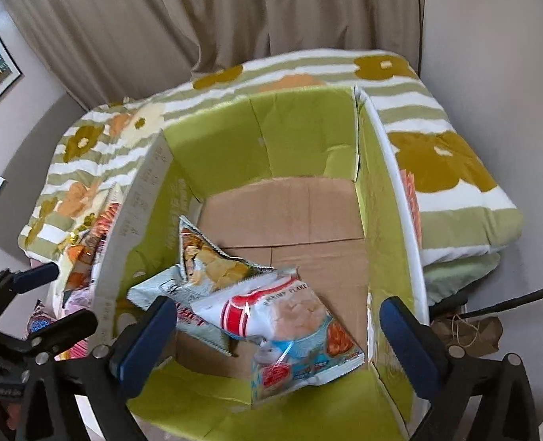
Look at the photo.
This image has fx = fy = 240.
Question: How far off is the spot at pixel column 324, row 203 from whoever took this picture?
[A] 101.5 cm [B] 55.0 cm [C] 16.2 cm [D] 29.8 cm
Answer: [D]

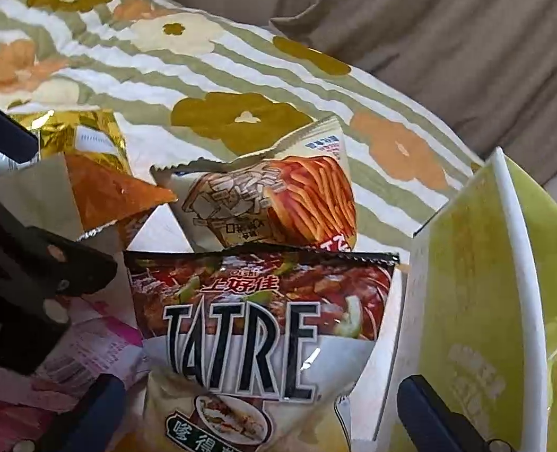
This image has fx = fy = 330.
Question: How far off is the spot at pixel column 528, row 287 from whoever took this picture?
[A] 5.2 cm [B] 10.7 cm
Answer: [B]

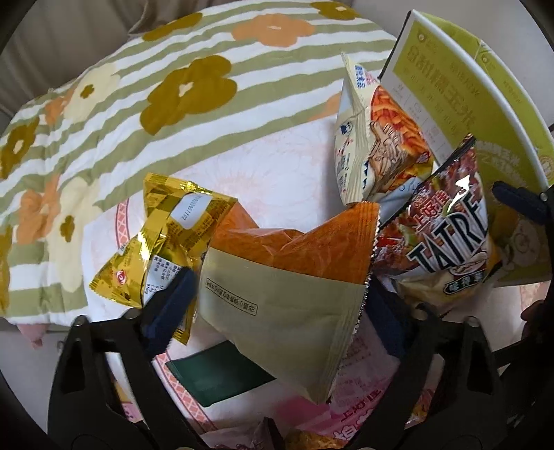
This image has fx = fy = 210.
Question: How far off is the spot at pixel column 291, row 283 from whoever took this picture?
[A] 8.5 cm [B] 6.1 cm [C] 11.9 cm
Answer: [A]

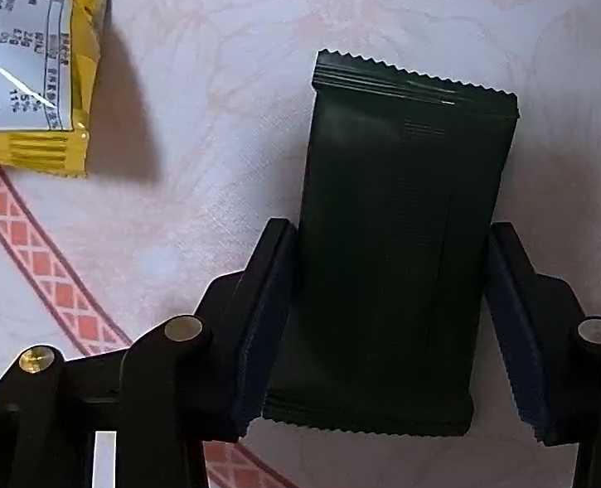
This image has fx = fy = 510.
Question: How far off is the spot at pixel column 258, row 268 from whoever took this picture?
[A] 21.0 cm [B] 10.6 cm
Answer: [B]

